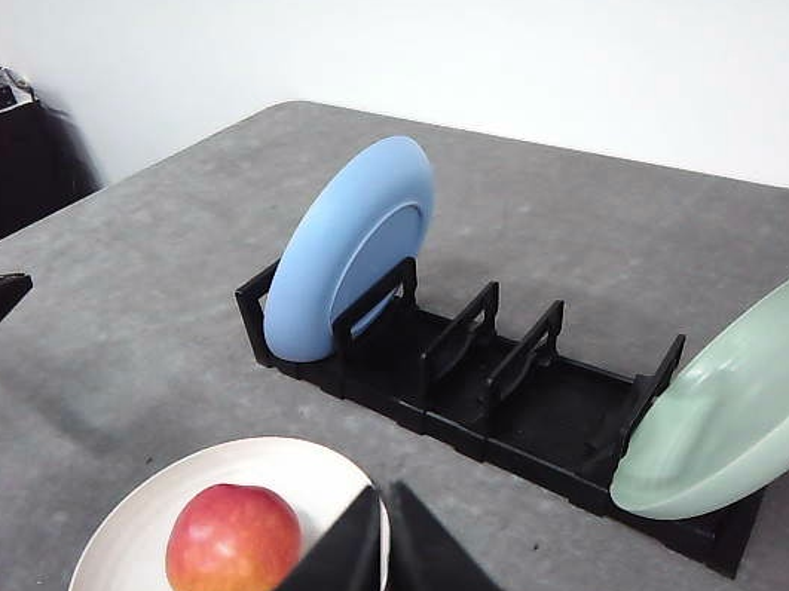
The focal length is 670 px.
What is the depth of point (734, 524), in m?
0.38
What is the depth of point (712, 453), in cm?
42.9
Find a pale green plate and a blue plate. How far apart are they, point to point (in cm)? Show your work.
Pale green plate: pixel (758, 400), depth: about 43.6 cm
Blue plate: pixel (367, 220), depth: about 46.6 cm
Difference in the image plane: about 28.1 cm
Depth difference = 46.6 - 43.6 = 3.0 cm
Total distance = sqrt(difference in the image plane^2 + depth difference^2) = sqrt(28.1^2 + 3.0^2) = 28.3 cm
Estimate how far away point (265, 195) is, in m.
0.86
